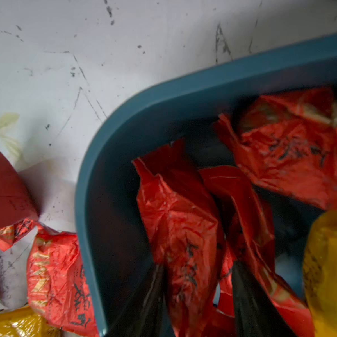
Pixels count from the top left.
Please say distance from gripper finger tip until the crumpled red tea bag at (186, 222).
Approximately 2.7 cm
